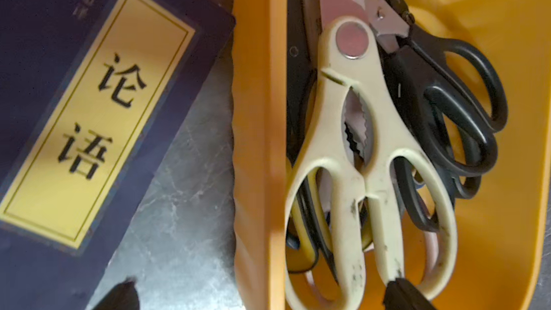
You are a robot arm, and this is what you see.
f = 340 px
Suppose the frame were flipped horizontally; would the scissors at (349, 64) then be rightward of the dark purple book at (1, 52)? no
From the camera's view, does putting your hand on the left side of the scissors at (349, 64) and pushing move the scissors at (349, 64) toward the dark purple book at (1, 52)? no
